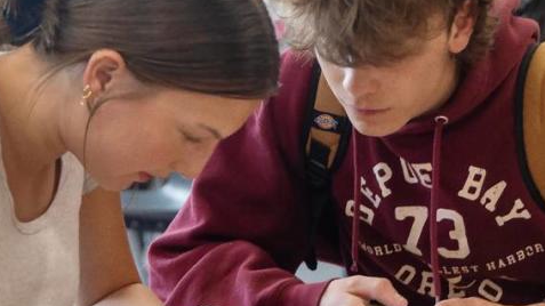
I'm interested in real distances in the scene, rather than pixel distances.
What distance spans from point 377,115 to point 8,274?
0.52 m

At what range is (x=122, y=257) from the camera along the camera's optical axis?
6.28 ft

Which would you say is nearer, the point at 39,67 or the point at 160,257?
the point at 39,67

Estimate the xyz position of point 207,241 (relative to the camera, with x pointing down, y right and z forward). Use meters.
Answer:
(0.13, -0.10, 2.06)

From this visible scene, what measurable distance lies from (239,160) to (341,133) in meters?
0.17

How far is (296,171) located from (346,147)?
0.30 ft

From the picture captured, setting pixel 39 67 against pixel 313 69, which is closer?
pixel 39 67

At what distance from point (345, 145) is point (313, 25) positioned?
0.91ft

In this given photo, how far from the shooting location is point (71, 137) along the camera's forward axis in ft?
5.24

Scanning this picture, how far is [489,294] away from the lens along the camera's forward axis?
199cm

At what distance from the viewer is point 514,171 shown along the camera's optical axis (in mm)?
1887

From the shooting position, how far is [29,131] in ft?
5.27

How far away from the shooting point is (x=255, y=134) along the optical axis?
6.68ft

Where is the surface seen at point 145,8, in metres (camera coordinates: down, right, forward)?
(-0.16, -0.14, 1.50)

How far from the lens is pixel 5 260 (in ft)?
5.20

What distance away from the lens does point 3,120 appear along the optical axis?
5.22 ft

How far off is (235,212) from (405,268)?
0.27 meters

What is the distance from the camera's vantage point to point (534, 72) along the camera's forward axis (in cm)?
189

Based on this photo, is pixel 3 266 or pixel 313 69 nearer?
pixel 3 266

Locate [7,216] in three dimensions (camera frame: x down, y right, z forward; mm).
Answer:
(72, -303, 1585)

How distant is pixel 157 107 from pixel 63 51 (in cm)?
13
